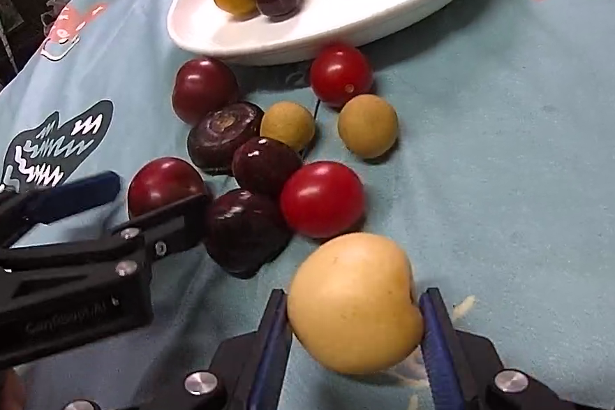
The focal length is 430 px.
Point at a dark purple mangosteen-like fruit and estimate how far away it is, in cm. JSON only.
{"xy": [225, 135], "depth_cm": 20.5}
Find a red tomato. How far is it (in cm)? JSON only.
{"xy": [324, 200], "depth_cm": 16.2}
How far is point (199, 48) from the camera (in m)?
0.235
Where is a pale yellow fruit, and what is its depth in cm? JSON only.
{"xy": [354, 313], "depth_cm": 10.3}
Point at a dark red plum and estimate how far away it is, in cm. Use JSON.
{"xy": [205, 88], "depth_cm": 22.1}
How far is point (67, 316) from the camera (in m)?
0.101
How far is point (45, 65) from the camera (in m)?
0.408
